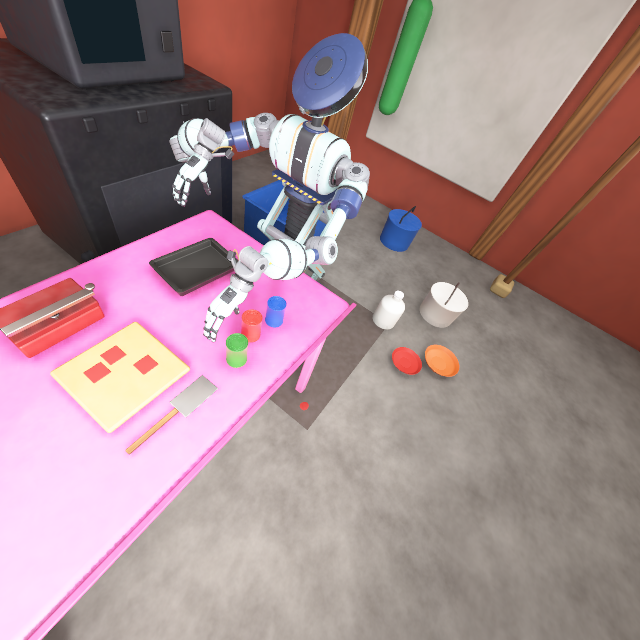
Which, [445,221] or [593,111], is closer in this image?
[593,111]

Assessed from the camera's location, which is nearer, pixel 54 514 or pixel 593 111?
pixel 54 514

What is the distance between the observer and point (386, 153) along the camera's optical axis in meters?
3.142

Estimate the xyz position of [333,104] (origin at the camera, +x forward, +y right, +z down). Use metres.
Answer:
(1.016, 0.045, -0.712)

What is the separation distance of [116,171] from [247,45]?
2.089 meters

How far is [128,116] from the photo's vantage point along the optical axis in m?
1.412

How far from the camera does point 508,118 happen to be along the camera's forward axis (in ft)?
7.906

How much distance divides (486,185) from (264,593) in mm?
3245

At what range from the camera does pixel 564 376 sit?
95.31 inches

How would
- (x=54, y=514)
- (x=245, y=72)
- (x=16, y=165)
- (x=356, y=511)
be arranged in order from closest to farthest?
1. (x=54, y=514)
2. (x=356, y=511)
3. (x=16, y=165)
4. (x=245, y=72)

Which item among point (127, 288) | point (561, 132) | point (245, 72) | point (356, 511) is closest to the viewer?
point (127, 288)

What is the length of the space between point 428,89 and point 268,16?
1548 mm

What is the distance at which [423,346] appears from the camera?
2.287 meters

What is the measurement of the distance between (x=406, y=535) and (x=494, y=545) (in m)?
0.476

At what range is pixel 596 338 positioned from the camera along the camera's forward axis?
2.816 meters

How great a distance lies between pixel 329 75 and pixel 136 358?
109.0cm

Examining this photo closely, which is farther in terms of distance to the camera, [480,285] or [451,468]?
[480,285]

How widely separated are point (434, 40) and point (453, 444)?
9.795 feet

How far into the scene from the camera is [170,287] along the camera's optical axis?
1136mm

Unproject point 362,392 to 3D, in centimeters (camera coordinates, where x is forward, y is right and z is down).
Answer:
(193.5, 26.7, 45.6)

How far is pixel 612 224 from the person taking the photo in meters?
2.453

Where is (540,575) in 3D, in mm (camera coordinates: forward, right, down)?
(1523, 1092, 1265)

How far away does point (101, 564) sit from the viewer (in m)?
0.647
